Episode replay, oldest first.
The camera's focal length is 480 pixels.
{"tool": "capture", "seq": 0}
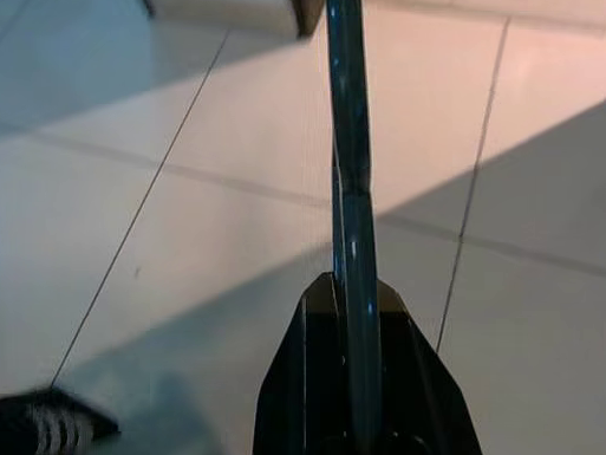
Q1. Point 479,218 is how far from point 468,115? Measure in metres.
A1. approx. 0.195 m

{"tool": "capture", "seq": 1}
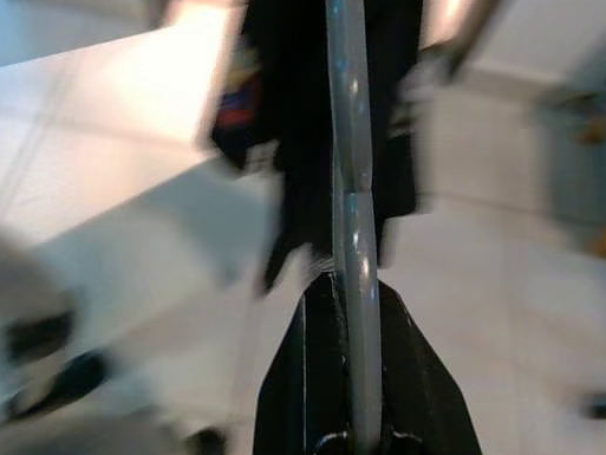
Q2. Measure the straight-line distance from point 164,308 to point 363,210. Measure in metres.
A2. approx. 0.870 m

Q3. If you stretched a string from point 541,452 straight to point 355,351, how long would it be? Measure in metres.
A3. approx. 0.958 m

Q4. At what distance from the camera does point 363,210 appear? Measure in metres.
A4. approx. 0.070 m

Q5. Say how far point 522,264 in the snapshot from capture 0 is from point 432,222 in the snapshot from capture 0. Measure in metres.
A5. approx. 0.158 m

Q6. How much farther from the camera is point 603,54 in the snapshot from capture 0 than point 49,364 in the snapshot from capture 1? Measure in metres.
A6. 0.230 m

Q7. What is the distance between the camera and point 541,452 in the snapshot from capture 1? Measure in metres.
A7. approx. 0.848 m

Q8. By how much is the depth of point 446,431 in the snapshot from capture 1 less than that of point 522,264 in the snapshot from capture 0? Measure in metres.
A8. 0.707 m

